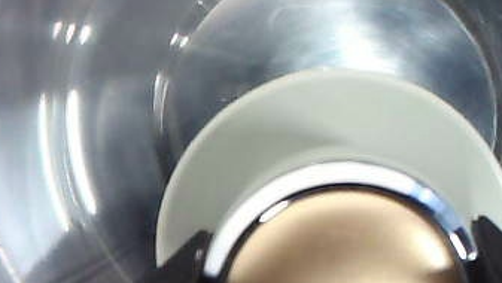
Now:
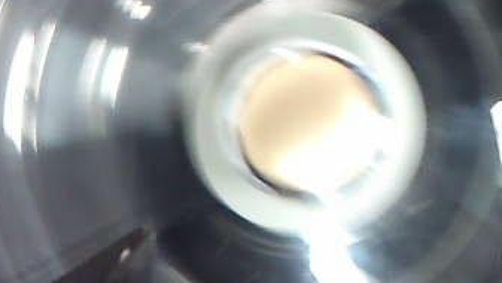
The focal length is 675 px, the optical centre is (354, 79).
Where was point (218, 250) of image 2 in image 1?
out of view
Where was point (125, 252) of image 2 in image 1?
on the gripper
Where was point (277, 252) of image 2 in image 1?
out of view
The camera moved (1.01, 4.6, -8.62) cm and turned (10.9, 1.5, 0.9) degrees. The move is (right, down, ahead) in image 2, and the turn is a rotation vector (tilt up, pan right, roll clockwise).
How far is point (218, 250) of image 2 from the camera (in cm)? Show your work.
Match in image 1: out of view, so can't triangulate
Depth by eye ≈ 33.6 cm
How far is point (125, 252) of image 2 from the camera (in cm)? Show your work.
Match in image 1: it moves with the camera, so can't triangulate
Depth by eye ≈ 11.3 cm
